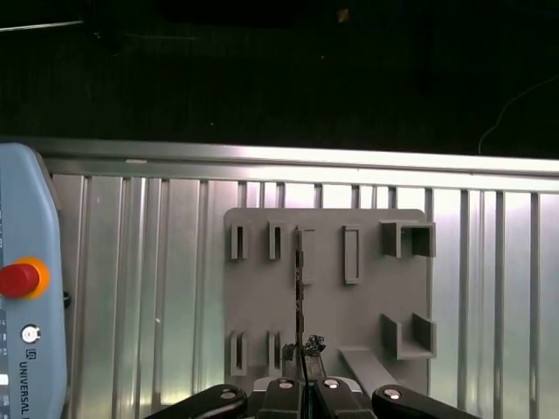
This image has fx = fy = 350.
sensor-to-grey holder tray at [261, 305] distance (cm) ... 34.9
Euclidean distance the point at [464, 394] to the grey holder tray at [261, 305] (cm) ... 23.5
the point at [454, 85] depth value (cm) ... 117.0
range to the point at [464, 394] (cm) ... 36.2
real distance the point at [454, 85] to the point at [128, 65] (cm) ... 108.3
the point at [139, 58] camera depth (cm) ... 110.4
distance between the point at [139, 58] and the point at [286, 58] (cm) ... 47.4
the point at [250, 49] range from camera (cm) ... 113.0
